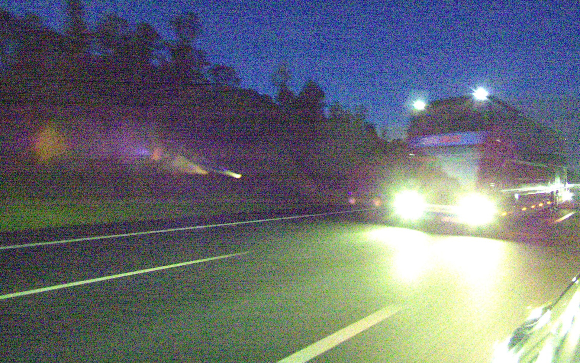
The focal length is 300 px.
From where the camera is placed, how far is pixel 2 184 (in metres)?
12.4

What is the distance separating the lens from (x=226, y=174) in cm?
1952

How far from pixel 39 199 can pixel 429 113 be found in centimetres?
1588

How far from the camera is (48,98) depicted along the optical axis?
803 inches

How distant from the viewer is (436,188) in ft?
30.3

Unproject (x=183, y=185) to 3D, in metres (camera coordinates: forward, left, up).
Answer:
(17.53, 6.02, -0.42)

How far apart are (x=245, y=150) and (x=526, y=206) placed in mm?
19253

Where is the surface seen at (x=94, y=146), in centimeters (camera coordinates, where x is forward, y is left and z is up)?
(1731, 1108, 174)

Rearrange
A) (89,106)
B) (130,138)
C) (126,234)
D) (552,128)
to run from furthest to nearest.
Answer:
1. (89,106)
2. (130,138)
3. (552,128)
4. (126,234)

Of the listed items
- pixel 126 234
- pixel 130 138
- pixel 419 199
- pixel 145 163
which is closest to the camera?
pixel 126 234

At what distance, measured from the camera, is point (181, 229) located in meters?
9.07

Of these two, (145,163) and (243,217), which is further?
(145,163)

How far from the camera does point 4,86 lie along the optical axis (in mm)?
17113

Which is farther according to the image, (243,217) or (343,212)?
(343,212)

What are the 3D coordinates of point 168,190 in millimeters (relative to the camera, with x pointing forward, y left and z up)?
(16475, 6452, -647)

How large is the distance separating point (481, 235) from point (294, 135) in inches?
838

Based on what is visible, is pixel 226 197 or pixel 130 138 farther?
pixel 130 138

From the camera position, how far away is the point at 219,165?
68.4ft

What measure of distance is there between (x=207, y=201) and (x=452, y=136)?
434 inches

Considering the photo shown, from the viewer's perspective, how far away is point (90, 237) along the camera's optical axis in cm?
794

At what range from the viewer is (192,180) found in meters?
18.1

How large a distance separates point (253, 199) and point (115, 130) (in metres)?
10.8

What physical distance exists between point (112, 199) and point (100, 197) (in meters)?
2.21
